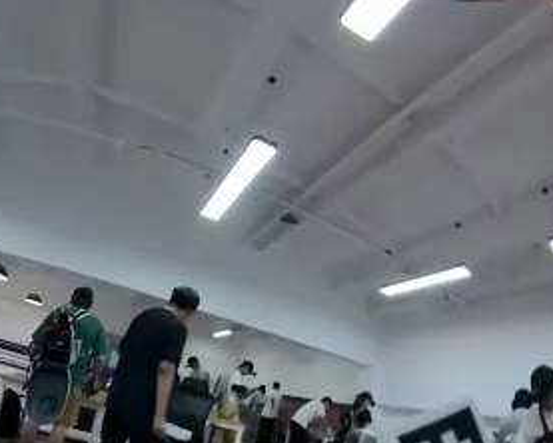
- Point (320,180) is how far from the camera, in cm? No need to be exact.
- roughly 347 centimeters
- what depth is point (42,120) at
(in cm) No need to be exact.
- roughly 222 centimeters
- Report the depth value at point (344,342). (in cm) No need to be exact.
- roughly 488 centimeters
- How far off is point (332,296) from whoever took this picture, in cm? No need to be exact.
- roughly 514 centimeters
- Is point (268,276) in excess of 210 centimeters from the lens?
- yep
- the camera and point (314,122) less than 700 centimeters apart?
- yep
